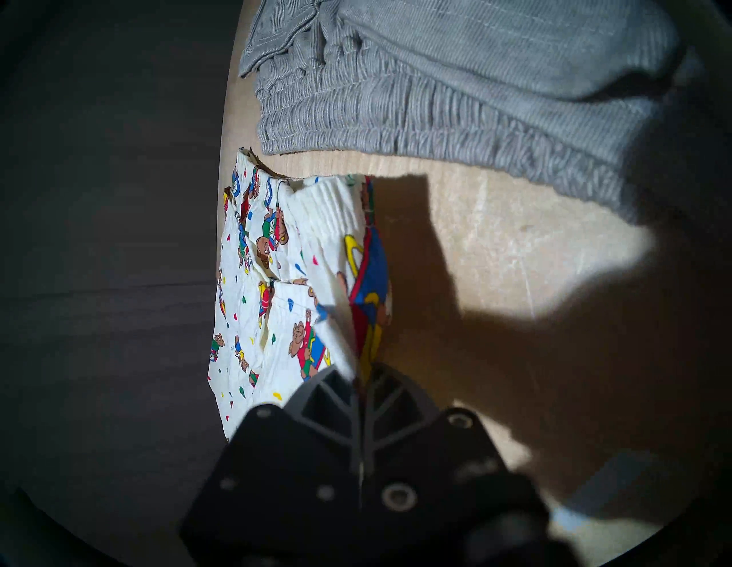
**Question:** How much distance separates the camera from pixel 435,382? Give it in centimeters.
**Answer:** 12 centimeters

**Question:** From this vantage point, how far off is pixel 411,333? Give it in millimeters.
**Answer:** 125 millimeters

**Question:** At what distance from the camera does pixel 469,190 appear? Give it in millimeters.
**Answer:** 95 millimeters

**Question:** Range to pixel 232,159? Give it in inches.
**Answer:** 13 inches

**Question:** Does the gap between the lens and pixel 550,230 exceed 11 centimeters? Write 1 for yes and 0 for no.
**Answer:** 0

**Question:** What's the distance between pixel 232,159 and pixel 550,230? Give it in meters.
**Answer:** 0.36 meters

